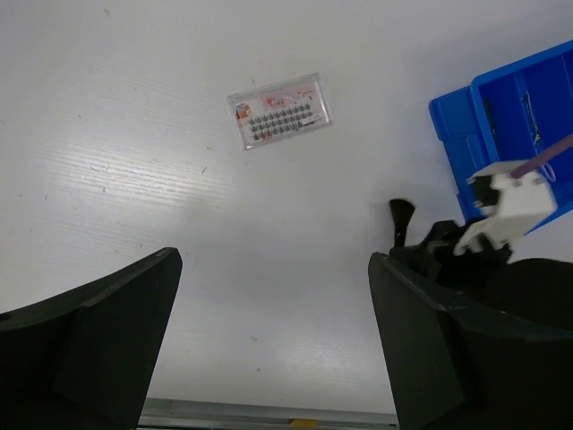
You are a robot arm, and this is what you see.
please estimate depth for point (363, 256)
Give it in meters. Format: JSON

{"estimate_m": 0.46}

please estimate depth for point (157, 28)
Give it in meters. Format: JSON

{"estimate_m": 0.39}

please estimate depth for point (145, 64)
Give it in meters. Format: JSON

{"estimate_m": 0.39}

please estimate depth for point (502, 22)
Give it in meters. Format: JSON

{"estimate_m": 0.50}

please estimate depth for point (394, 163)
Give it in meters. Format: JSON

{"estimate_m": 0.47}

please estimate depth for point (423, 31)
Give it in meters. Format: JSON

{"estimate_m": 0.47}

